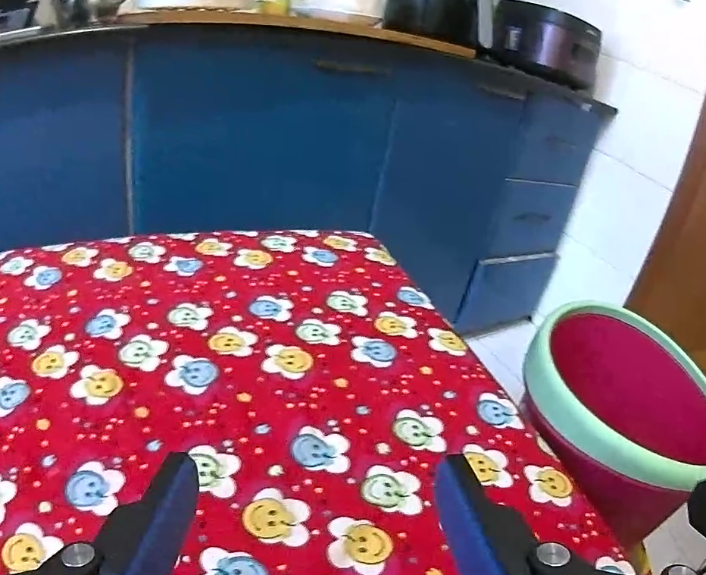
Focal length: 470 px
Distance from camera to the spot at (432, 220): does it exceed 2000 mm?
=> No
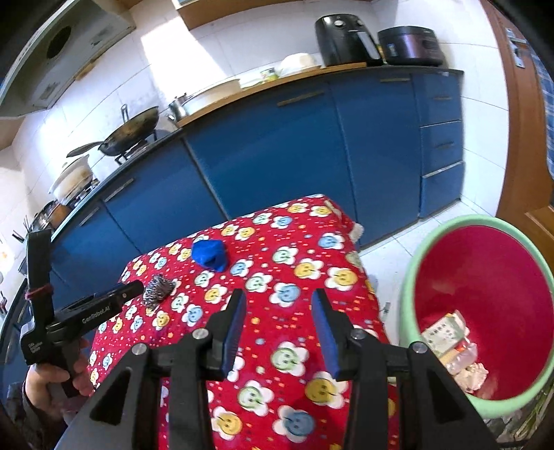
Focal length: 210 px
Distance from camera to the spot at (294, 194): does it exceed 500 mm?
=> Yes
